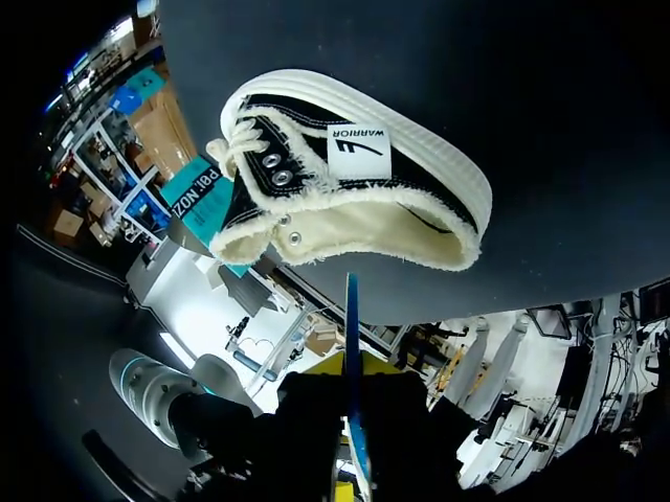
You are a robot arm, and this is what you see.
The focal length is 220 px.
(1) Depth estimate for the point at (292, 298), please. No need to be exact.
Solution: I'd estimate 140 cm.
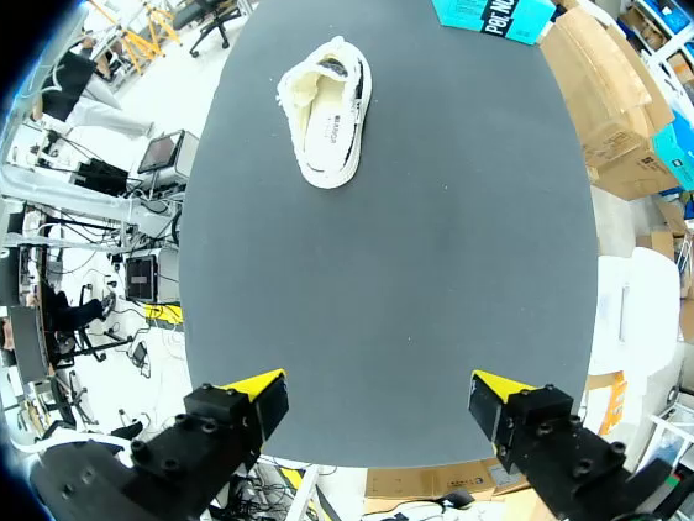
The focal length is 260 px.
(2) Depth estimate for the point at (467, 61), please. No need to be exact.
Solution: I'd estimate 33 cm.
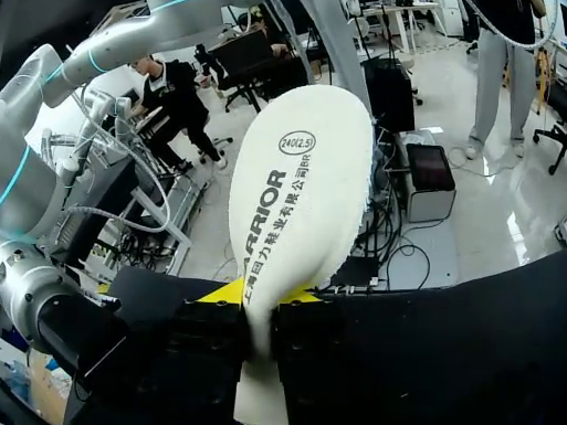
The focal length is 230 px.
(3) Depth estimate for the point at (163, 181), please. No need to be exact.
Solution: I'd estimate 168 cm.
